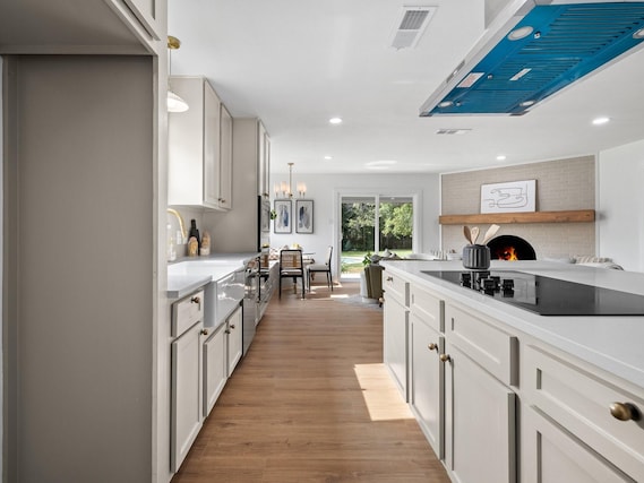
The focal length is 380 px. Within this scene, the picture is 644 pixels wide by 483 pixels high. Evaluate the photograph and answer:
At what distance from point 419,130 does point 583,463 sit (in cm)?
450

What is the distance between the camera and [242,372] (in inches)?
112

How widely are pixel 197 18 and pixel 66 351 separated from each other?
1.94 m

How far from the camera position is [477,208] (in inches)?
313

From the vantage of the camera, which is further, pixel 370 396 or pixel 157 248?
pixel 370 396

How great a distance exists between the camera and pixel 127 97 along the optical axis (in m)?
1.41

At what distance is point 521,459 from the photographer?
3.37 feet

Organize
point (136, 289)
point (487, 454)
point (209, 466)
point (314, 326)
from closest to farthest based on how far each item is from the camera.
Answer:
point (487, 454)
point (136, 289)
point (209, 466)
point (314, 326)

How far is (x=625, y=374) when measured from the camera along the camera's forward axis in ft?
2.14

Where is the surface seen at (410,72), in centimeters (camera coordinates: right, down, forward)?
(69, -133, 302)

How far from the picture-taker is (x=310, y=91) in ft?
11.1

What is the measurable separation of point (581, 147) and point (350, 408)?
5975 mm

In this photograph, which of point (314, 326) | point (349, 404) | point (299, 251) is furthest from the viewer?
point (299, 251)

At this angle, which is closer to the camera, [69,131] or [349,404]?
[69,131]

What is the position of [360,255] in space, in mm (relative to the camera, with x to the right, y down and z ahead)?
(855, 306, 8574)

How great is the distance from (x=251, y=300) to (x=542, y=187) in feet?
20.2

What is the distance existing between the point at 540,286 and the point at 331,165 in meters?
6.01

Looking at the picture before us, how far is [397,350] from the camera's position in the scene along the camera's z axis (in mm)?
2446

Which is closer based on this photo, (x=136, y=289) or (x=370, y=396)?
(x=136, y=289)

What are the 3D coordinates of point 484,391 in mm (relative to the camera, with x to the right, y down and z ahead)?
(507, 470, 1205)

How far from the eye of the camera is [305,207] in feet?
27.3

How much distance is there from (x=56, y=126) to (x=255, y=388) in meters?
1.94

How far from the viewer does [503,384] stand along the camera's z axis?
1107 millimetres
